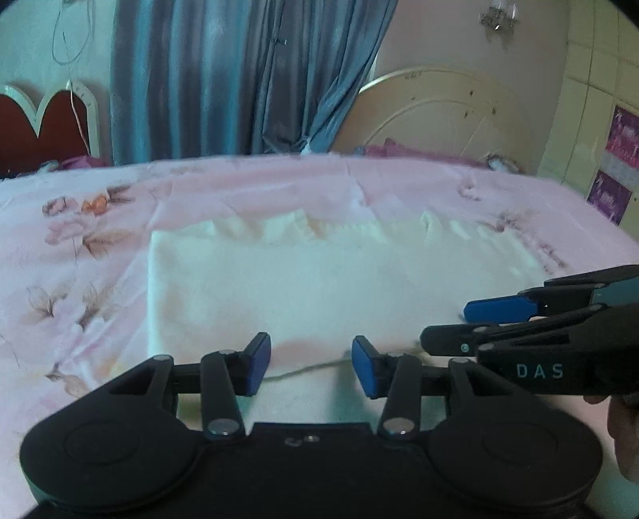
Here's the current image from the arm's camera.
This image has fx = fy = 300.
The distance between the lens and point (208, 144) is 1.313 meters.
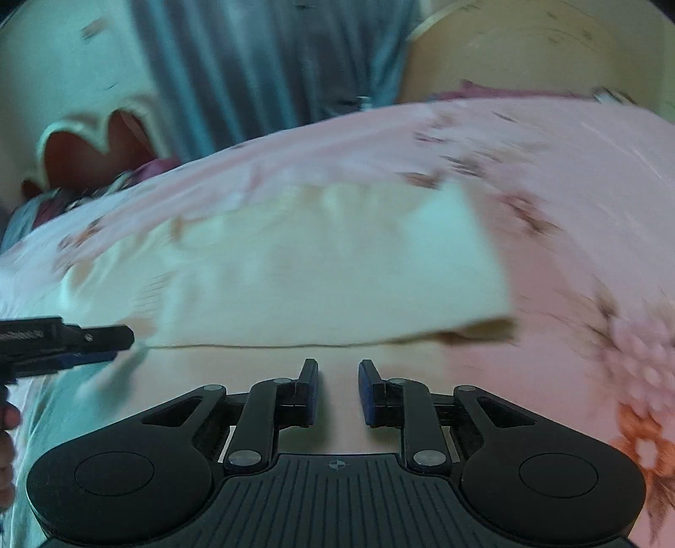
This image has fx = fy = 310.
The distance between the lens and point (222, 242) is 0.281 meters.
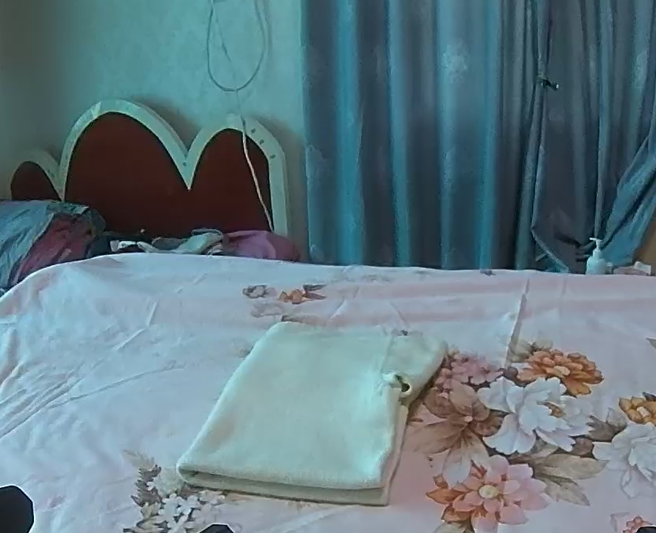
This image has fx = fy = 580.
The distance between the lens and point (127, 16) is 2.164 meters.
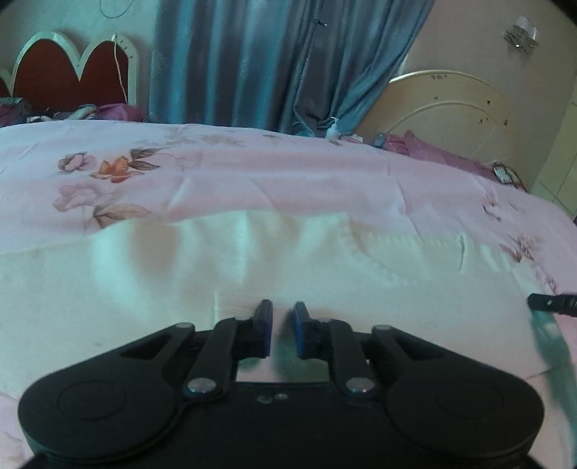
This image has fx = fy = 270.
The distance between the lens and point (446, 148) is 1.466 meters.
